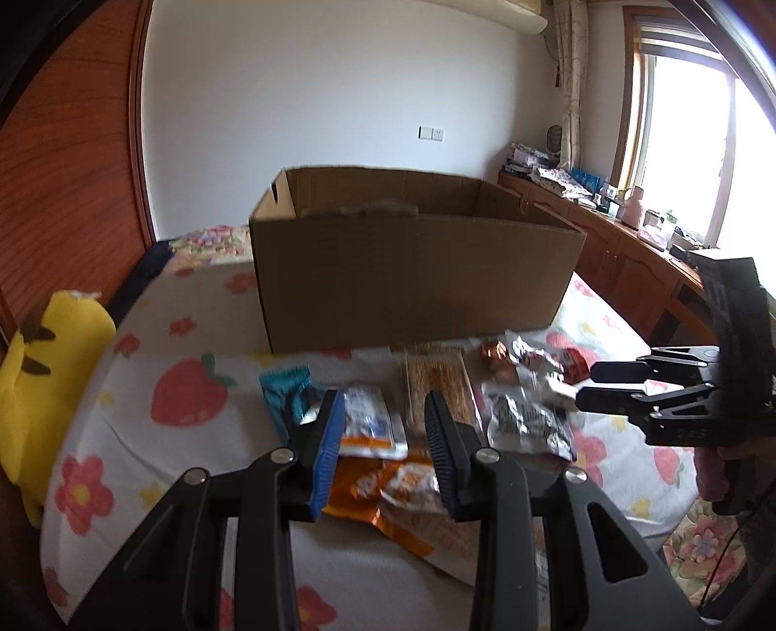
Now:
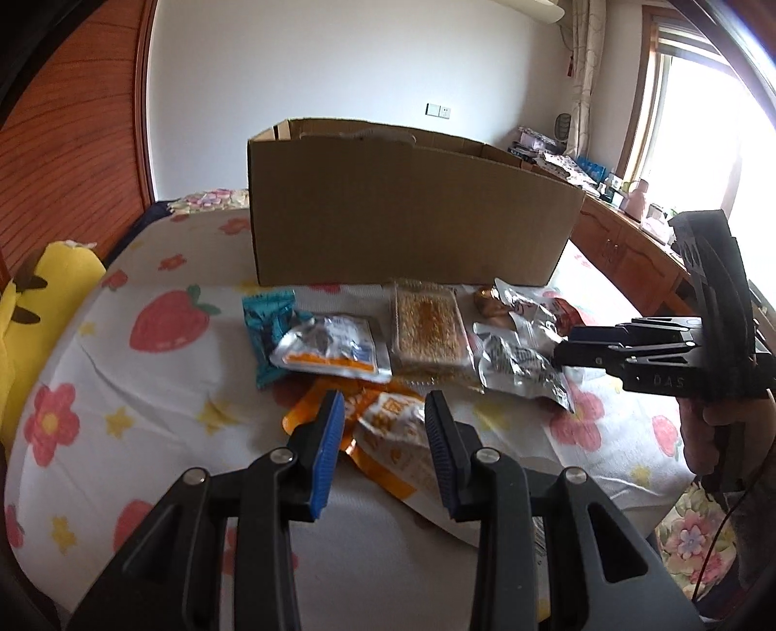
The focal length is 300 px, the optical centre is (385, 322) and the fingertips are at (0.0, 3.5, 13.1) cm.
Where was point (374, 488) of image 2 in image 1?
[398, 549]
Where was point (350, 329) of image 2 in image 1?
[366, 403]
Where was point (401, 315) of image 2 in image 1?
[412, 385]
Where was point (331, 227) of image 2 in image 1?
[339, 300]
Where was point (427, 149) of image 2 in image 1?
[429, 218]
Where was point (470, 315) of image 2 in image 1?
[477, 373]
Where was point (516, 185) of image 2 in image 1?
[517, 241]
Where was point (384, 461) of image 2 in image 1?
[405, 525]
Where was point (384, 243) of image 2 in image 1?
[392, 310]
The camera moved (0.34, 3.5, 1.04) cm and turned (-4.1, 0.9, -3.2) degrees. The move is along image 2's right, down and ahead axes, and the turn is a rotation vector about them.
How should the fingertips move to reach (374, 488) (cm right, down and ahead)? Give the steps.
Same point in image 1: (398, 549)
Lens distortion: too large to triangulate
Depth by eye ~ 12.9 cm
Right of the camera ~ -0.5 cm
Down from the camera ~ 8.1 cm
From the fingertips = (right, down, depth) - fingertips = (-0.5, 8.1, 12.9) - (0.0, 3.5, 13.1) = (-0.5, 4.6, -0.2) cm
Would closing now pinch that exact spot? no
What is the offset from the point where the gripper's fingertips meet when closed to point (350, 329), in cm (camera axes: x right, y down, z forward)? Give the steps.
Same point in image 1: (366, 403)
Lens distortion: small
Corrected for the turn = (366, 403) rotated by (4.1, -0.9, 3.2) degrees = (358, 379)
Parallax in y = 379 - 329 = 50 px
Pixels from centre = 379 - 322 = 57 px
Depth = (focal length * move down - pixels from centre * move ahead) / parallax = (300 * 3.5 - 57 * 1.04) / 50 = (1050 - 59.28) / 50 = 990.72 / 50 = 19.8 cm
Right of the camera = (x - centre x) * depth / focal length = (350 - 385) * 19.8 / 300 = -2.3 cm
Down from the camera = (y - centre y) * depth / focal length = (329 - 322) * 19.8 / 300 = 0.5 cm
From the fingertips = (right, down, depth) - fingertips = (-2.3, 0.5, 19.8) - (0.0, 3.5, 13.1) = (-2.3, -3.0, 6.7) cm
Would closing now pinch that exact spot? no
